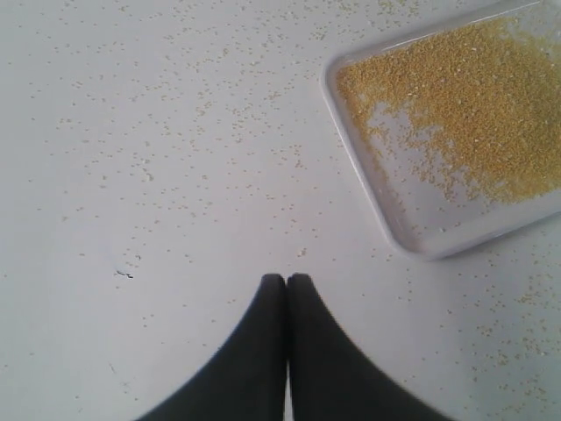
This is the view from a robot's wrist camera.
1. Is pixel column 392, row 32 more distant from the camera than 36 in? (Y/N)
N
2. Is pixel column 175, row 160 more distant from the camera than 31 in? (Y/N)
N
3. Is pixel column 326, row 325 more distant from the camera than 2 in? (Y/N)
Y
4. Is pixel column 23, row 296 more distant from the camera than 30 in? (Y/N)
N
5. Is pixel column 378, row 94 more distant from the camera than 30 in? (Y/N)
N
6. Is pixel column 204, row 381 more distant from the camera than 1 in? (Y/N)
Y
